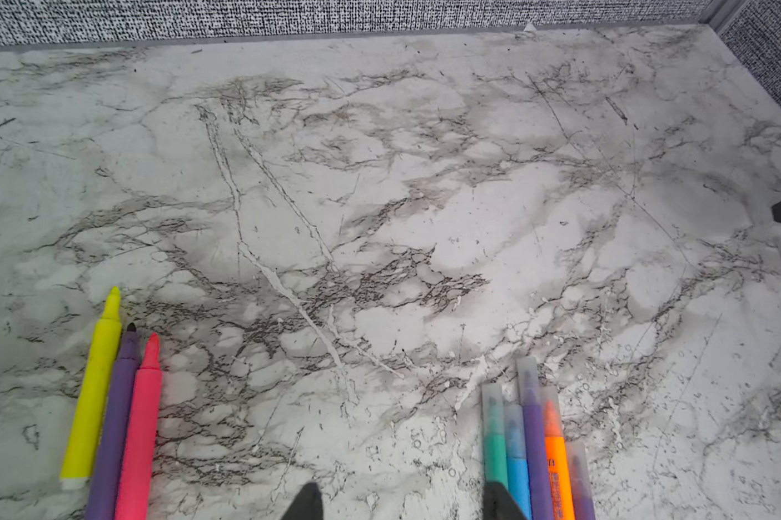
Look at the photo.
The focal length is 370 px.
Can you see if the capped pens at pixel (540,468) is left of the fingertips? No.
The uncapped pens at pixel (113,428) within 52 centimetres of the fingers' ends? Yes.
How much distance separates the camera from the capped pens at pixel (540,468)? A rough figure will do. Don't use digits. Twenty-seven centimetres.
